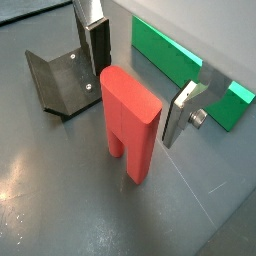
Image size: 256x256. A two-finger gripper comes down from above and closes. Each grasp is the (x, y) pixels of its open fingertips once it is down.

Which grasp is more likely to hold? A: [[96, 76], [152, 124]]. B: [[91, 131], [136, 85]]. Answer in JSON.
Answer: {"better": "B", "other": "finger_hits_object"}

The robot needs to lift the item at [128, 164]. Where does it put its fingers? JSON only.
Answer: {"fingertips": [[90, 119], [169, 123]]}

